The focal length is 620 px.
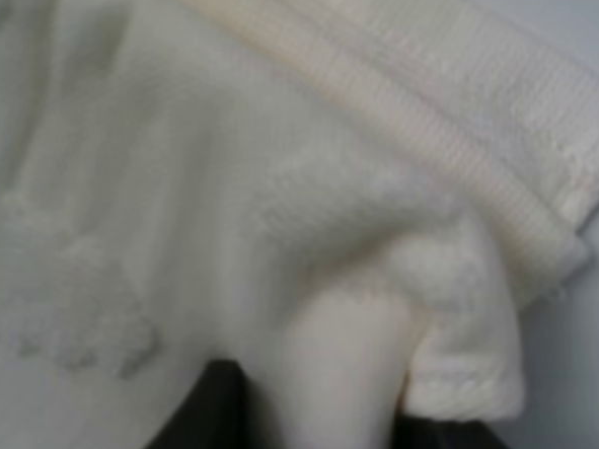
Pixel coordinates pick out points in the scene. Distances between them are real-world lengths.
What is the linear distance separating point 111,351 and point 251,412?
0.126ft

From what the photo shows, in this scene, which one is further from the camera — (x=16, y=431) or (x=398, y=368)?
(x=16, y=431)

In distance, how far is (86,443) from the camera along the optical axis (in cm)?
12.5

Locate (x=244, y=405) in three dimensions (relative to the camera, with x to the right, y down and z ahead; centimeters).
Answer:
(-0.9, 2.9, 9.9)

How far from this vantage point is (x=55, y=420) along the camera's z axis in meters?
0.126

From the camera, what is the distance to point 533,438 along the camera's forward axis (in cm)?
11.8

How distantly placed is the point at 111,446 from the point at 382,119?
84mm

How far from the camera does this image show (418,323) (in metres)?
0.093

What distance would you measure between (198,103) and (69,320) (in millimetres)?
49

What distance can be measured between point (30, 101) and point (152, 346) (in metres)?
0.053

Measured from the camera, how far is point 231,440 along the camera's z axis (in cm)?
8.8

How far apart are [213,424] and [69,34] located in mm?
77

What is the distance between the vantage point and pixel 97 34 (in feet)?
0.380

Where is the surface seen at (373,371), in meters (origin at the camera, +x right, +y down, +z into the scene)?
(0.011, 0.022, 0.091)

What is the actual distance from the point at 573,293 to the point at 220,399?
6.6cm

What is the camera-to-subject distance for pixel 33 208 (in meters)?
0.122

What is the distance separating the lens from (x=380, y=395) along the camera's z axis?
91 mm

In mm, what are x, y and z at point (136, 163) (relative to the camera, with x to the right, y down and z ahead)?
(-32, -12, 120)

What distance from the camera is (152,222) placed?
0.119m
